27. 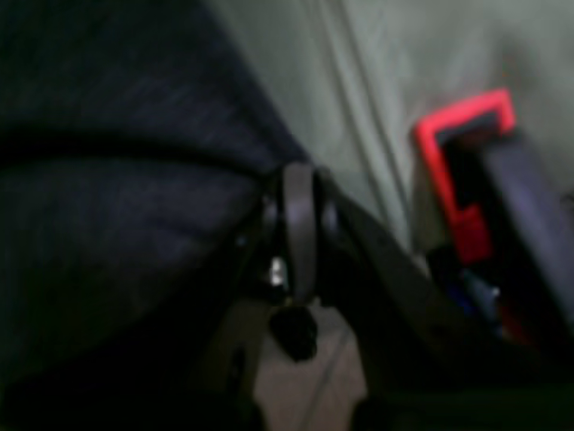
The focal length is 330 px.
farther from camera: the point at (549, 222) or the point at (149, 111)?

point at (149, 111)

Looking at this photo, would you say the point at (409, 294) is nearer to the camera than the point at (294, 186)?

yep

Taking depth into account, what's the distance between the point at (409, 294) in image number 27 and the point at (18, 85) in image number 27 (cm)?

15.2

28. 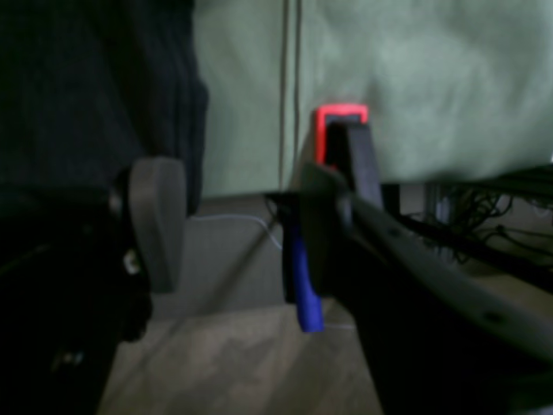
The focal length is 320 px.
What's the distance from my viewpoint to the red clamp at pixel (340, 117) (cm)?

17.8

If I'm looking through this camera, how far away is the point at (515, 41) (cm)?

19.8

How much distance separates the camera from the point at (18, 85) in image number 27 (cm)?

12.7

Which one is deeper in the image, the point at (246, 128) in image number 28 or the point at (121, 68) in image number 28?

point at (246, 128) in image number 28

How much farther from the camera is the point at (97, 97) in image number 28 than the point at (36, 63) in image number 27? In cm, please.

2.5

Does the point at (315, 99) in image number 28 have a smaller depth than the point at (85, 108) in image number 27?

nope

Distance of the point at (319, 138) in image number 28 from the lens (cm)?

17.9

